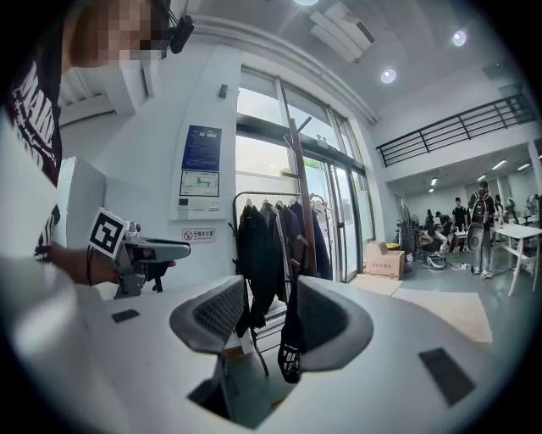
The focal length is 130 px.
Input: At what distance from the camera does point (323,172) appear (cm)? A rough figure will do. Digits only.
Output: 218
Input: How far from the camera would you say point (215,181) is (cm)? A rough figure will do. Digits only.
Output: 96
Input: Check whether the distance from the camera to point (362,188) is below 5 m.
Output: Yes.
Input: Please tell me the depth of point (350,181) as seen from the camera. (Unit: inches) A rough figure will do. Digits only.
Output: 101
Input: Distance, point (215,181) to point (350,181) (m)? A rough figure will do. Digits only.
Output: 2.78
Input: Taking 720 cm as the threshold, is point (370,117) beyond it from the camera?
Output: No.
